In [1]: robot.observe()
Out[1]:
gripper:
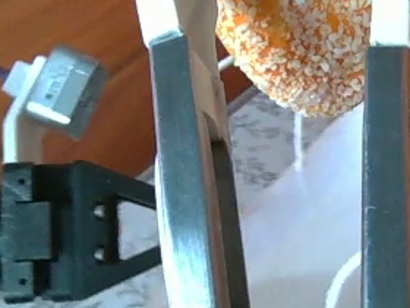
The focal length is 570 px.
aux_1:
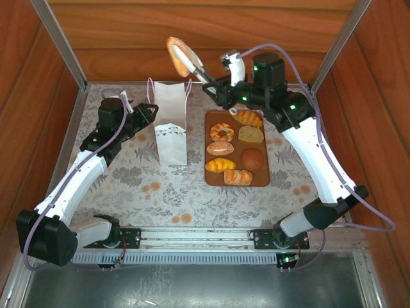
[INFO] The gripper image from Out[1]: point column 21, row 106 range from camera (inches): 12.7
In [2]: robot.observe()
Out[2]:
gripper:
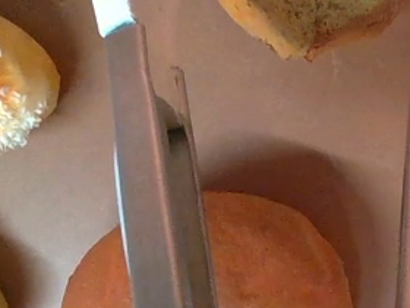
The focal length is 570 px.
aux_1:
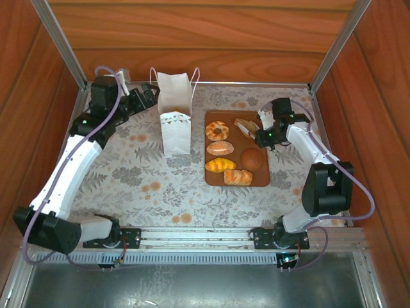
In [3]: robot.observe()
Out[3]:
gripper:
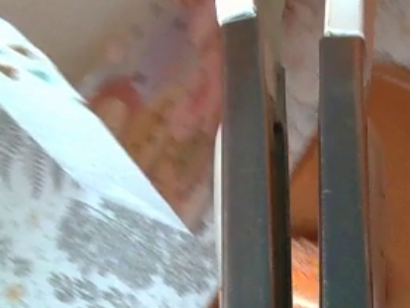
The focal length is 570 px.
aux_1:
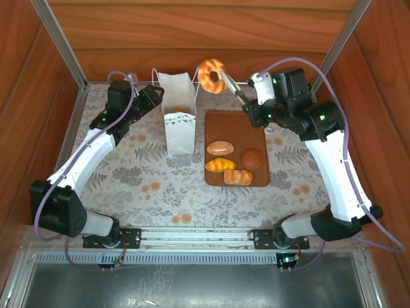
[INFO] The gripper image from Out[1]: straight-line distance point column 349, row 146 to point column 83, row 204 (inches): 6.8
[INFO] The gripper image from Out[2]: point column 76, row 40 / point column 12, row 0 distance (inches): 1.0
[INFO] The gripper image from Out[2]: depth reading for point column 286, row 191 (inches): 7.4
